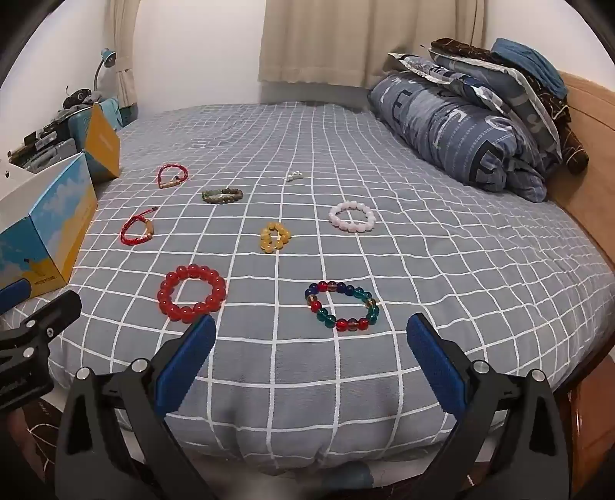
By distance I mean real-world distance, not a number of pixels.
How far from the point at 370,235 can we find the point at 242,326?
200 millimetres

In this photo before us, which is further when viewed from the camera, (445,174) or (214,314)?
(445,174)

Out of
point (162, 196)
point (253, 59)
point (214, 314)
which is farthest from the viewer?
point (253, 59)

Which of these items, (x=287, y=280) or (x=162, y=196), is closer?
(x=287, y=280)

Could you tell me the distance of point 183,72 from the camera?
911mm

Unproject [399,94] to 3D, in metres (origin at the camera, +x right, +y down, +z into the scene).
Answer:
(0.347, -0.634, 0.767)

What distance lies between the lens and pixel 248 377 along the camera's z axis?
15.4 cm

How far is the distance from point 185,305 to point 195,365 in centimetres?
13.5

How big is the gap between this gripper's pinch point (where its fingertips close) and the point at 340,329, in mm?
70

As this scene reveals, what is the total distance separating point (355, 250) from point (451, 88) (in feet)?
2.305

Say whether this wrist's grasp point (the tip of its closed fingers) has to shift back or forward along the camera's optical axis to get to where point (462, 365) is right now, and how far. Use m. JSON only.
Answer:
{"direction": "back", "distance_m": 0.064}

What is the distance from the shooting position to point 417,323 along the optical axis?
9.8 centimetres

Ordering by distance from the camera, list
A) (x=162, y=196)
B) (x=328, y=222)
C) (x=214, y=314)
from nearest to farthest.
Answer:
1. (x=214, y=314)
2. (x=328, y=222)
3. (x=162, y=196)

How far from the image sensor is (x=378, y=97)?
938mm

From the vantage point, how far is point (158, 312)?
181mm

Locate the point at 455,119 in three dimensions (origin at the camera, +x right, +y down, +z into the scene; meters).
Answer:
(0.390, -0.360, 0.494)

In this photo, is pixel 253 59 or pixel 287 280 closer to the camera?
pixel 287 280

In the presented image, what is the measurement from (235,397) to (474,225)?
42.0 centimetres

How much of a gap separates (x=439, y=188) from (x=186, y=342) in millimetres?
516

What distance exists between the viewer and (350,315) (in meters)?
0.204

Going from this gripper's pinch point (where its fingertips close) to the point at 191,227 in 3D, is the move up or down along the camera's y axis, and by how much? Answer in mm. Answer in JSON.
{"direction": "up", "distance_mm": 68}

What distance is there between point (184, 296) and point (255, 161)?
408mm

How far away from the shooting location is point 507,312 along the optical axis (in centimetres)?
19.9

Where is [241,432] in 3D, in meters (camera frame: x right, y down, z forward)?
(-0.052, 0.131, 0.126)

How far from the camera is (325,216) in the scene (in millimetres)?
335

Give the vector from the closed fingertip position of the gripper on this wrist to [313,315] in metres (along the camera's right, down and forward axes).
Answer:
(-0.001, 0.021, 0.072)

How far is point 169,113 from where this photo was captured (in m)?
0.992
